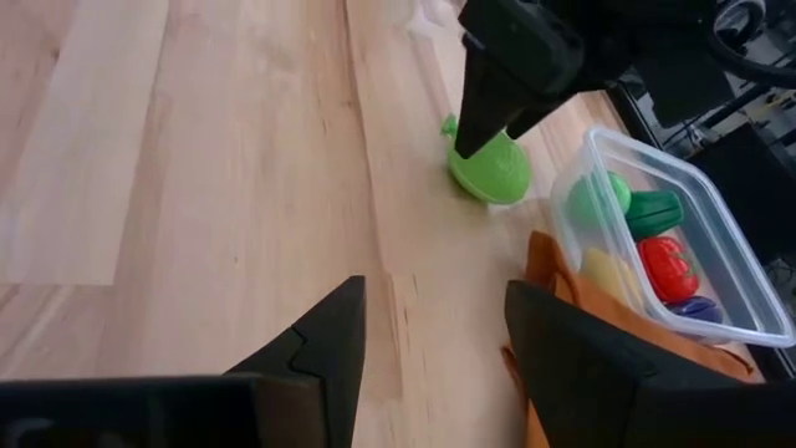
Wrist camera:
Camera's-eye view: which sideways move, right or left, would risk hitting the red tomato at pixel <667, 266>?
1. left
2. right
2. right
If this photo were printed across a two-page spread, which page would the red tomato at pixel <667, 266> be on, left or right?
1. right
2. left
1. right
